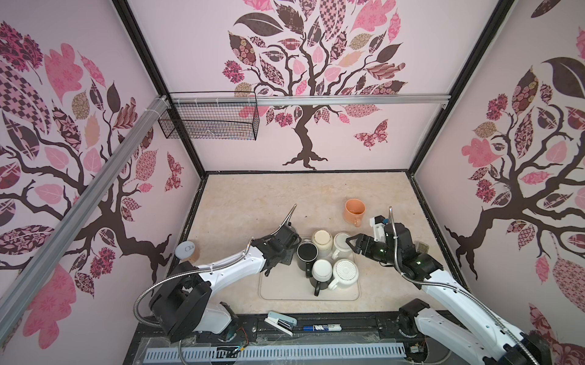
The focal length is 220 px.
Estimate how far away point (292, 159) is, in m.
1.23
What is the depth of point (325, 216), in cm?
105.5
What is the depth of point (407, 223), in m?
1.04
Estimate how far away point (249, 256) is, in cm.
56.8
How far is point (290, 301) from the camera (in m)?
0.81
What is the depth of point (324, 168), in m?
1.24
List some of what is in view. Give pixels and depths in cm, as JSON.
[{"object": "cream mug", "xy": [323, 238], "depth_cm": 87.5}, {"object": "black and white mug", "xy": [322, 271], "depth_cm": 78.7}, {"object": "white ribbed mug", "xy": [345, 271], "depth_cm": 79.8}, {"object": "black wire basket", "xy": [194, 115], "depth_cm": 97.3}]
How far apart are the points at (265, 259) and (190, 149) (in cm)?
79.0
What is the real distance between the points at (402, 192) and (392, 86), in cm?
51.6
